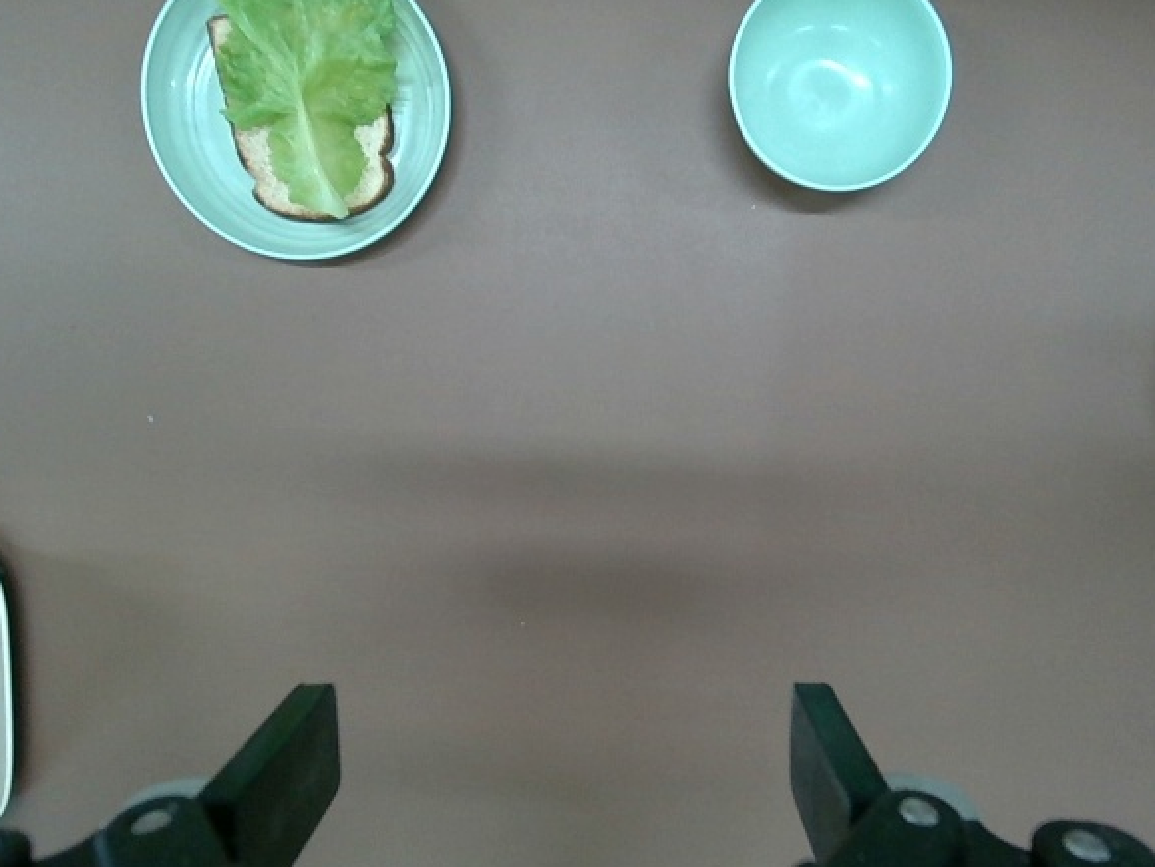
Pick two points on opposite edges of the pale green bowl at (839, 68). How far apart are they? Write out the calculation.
Actual size ≈ 13.4 cm
Edges: (728, 74), (951, 74)
Apparent size = 951 - 728 = 223 px
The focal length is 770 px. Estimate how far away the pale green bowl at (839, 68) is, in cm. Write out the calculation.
Depth = focal length × actual size / apparent size = 770 × 13.4 / 223 = 46.3 cm
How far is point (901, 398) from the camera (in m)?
0.535
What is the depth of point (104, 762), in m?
0.574
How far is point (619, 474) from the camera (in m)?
0.542
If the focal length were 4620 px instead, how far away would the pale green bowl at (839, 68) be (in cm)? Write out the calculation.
Depth = focal length × actual size / apparent size = 4620 × 13.4 / 223 = 277.6 cm
